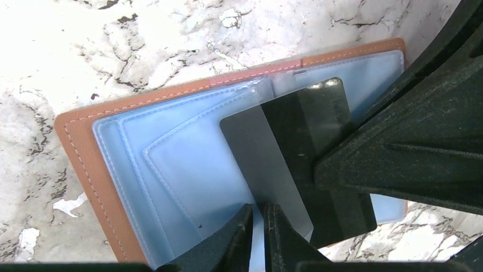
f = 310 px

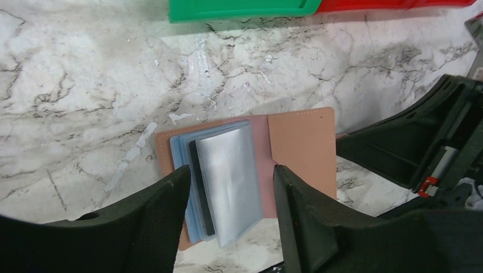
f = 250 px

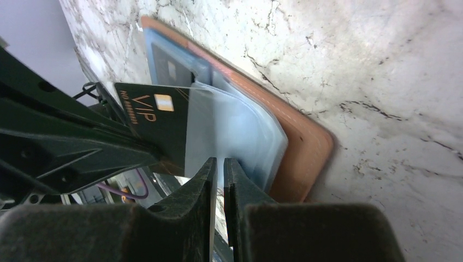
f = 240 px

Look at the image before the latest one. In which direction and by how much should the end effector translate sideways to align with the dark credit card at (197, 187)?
left 1.1 in
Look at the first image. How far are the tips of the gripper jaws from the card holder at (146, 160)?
2.2 in
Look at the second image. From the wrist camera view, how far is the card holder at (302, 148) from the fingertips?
3.7 in
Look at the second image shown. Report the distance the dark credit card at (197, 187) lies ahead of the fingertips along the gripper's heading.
0.5 in
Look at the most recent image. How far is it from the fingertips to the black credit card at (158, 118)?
1.9 in
